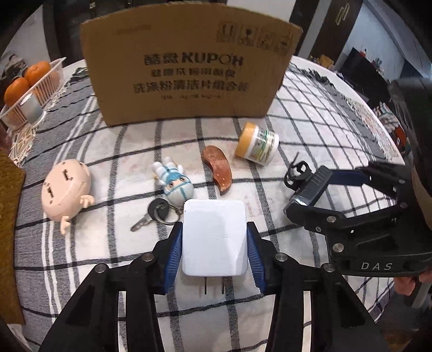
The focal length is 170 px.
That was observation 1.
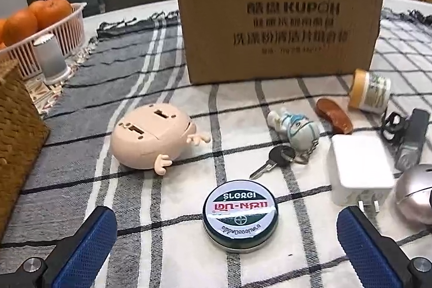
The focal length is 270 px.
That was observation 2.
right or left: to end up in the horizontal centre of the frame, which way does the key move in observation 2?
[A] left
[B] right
A
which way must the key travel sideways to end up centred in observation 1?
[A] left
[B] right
B
